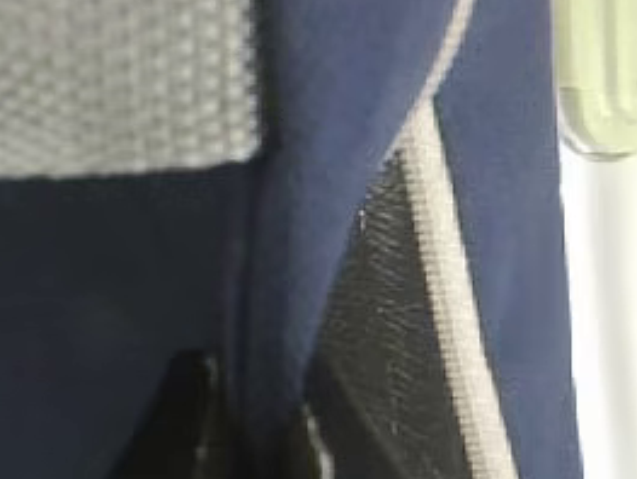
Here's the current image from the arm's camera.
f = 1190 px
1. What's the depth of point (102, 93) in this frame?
~8.6 cm.
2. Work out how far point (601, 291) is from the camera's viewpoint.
~64.1 cm.
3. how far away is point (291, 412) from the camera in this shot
~10.2 cm.
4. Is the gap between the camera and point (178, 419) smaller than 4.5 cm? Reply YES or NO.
NO.
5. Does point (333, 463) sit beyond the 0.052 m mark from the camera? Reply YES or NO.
YES.
